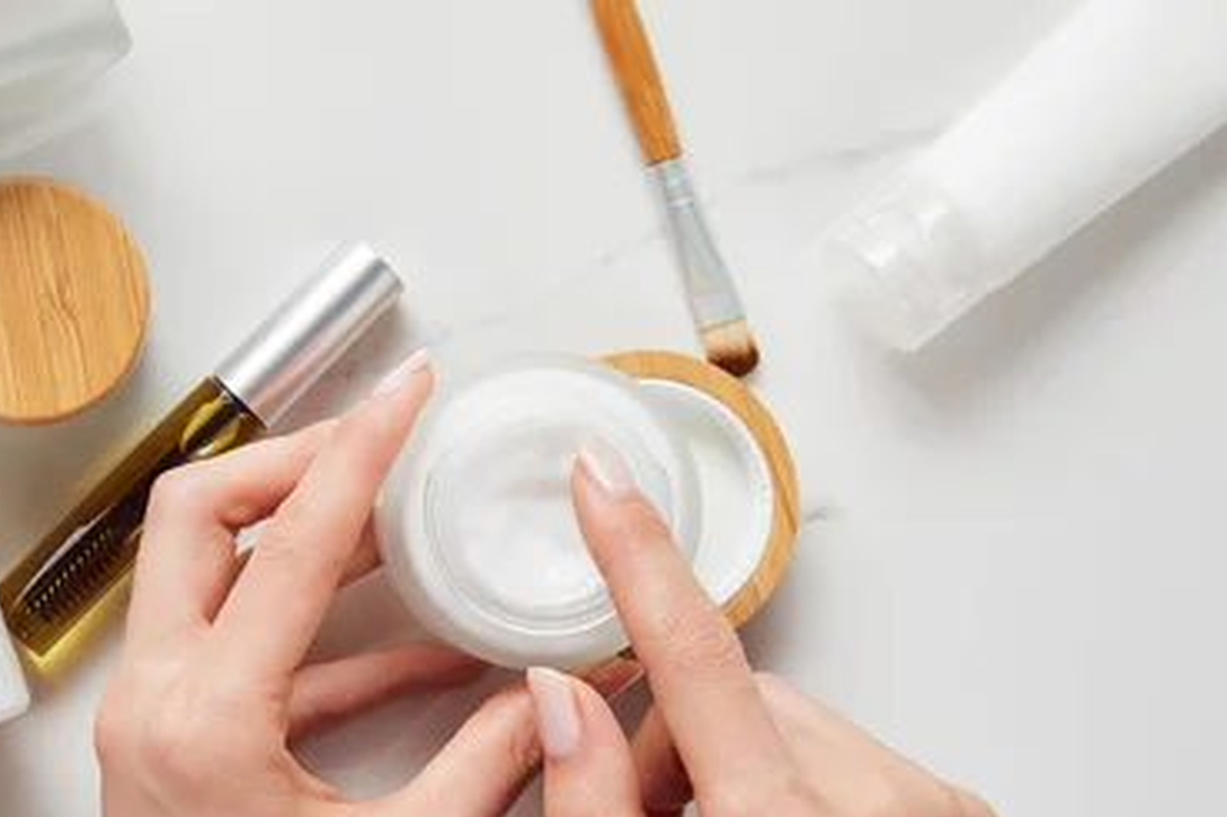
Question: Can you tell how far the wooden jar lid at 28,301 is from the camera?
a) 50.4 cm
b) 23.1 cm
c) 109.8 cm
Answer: a

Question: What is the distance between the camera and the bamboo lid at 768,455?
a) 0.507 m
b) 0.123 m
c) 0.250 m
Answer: a

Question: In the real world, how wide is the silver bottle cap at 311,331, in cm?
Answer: 1.5 cm

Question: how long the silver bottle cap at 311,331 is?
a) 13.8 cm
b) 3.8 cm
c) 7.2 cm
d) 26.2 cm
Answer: b

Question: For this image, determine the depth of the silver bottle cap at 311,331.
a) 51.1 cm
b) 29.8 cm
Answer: a

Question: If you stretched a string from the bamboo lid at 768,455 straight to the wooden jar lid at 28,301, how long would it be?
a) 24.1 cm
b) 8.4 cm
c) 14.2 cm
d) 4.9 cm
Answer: c

